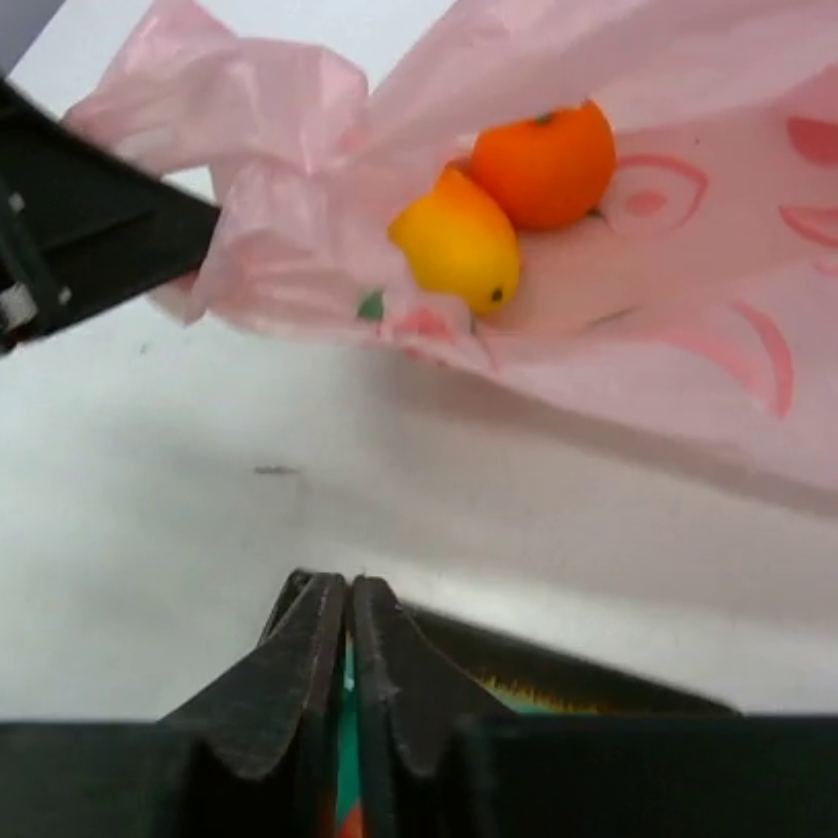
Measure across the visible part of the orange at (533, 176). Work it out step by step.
Actual span ≈ 6.9 cm
Edge pixels: (484, 190), (615, 153)
Span in pixels = √((615 − 484)² + (190 − 153)²) = 136 px
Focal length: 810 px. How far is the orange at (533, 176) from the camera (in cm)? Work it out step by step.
Depth = focal length × actual span ÷ span in pixels = 810 × 6.9 ÷ 136 = 41.1 cm
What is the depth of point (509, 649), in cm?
35.1
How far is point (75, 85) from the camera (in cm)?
62.1
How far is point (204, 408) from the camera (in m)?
0.47
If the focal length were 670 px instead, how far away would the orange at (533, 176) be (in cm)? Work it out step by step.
Depth = focal length × actual span ÷ span in pixels = 670 × 6.9 ÷ 136 = 34.0 cm
